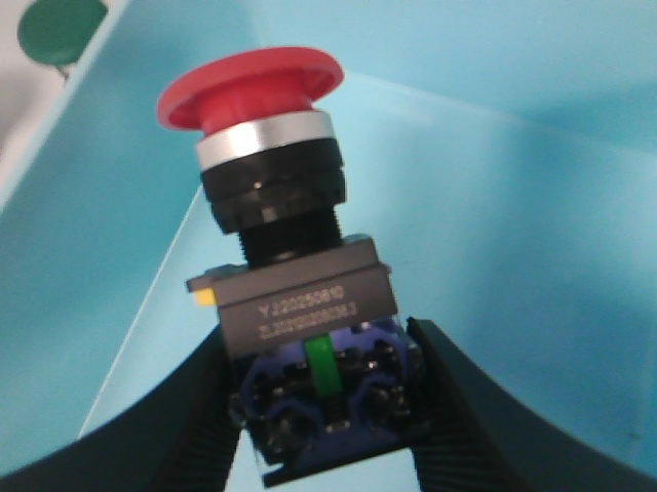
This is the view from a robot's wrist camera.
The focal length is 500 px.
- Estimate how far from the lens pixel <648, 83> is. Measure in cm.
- 21.3 cm from the camera.
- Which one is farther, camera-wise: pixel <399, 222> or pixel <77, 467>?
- That would be pixel <399, 222>.
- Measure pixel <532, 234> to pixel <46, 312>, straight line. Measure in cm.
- Close to 21.2 cm.
